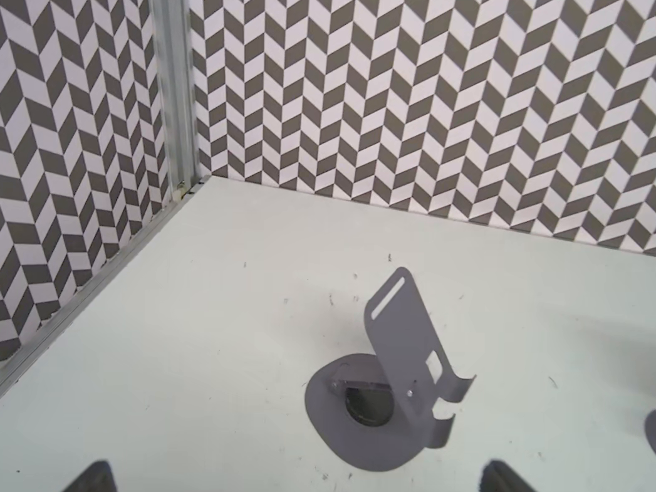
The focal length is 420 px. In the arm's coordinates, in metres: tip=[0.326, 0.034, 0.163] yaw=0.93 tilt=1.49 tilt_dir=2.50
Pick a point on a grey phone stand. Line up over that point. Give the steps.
Grey phone stand: at (371, 396)
Spot straight below the gripper: below the picture
Offset right in the picture ≈ 0.068 m
Offset up in the picture ≈ 0.144 m
Picture right, in the arm's axes = (cos(yaw), sin(yaw)) = (cos(0.93), sin(0.93)) = (0.598, 0.802)
Picture up, in the arm's axes = (-sin(yaw), cos(yaw)) = (-0.802, 0.598)
Move = offset right * picture right + offset up * picture up = 0.068 * (0.598, 0.802) + 0.144 * (-0.802, 0.598) = (-0.075, 0.141) m
Target = tip + move = (0.326, 0.034) + (-0.075, 0.141) = (0.251, 0.175) m
Length of the move = sqrt((-0.075)^2 + 0.141^2) = 0.160 m
Lined up before the move (within 0.02 m)? 0.160 >= 0.02, so no
